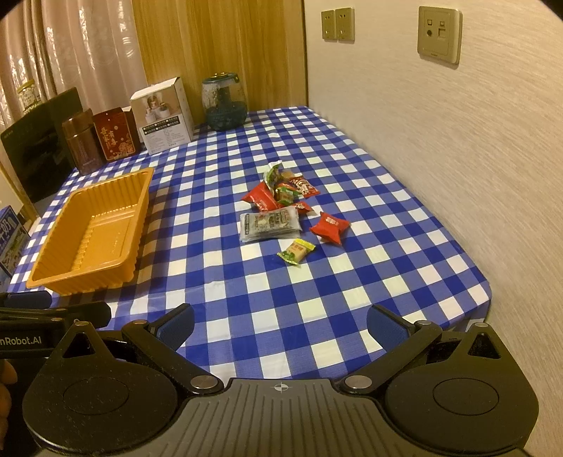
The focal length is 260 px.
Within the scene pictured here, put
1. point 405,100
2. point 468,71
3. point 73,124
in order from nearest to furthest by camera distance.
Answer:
point 468,71
point 405,100
point 73,124

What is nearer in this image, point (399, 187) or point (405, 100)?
point (405, 100)

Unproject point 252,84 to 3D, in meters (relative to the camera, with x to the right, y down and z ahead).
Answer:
(-0.090, -0.503, 0.722)

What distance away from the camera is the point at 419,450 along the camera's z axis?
0.033 metres

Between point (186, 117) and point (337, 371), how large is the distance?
0.716m

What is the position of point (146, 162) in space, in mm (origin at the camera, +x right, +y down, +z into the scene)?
(-364, -219, 626)

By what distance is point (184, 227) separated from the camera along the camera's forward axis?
41.7cm

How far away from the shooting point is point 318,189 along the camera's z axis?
45.6cm

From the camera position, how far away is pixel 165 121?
60.6 cm

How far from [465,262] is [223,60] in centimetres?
79.8

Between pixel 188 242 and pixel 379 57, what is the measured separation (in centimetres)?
48.1

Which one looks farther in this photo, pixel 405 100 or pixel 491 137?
pixel 405 100

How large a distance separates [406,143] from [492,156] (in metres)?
0.188

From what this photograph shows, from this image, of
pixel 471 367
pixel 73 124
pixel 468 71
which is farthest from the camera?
pixel 73 124

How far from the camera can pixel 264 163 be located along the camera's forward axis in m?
0.539

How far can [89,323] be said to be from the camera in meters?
0.073

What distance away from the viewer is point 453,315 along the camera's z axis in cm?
25.8

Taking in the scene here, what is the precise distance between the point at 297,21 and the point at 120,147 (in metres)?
0.666

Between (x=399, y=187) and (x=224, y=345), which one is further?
(x=399, y=187)

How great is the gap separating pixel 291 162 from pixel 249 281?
0.995 feet

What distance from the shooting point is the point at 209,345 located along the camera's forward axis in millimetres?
268

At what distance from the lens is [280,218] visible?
0.372 m

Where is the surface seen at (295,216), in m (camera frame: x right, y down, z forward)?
(0.021, -0.039, 0.377)
